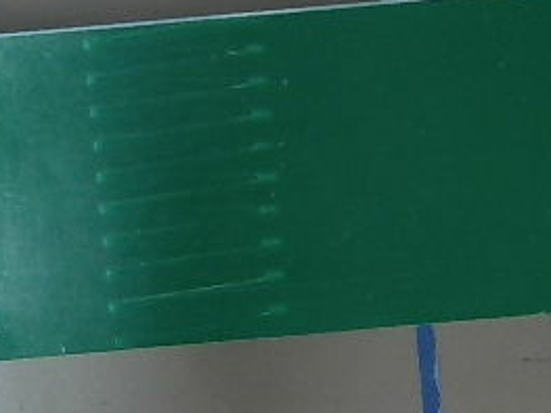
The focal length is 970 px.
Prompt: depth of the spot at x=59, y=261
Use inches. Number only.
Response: 17.3

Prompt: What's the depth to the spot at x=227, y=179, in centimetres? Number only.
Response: 44.4

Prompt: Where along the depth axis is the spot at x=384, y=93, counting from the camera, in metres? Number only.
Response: 0.448

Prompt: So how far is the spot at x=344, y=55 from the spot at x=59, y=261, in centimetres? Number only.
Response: 16.0

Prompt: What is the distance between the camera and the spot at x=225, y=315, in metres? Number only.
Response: 0.452

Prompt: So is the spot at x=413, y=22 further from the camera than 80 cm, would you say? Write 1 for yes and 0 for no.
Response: 0

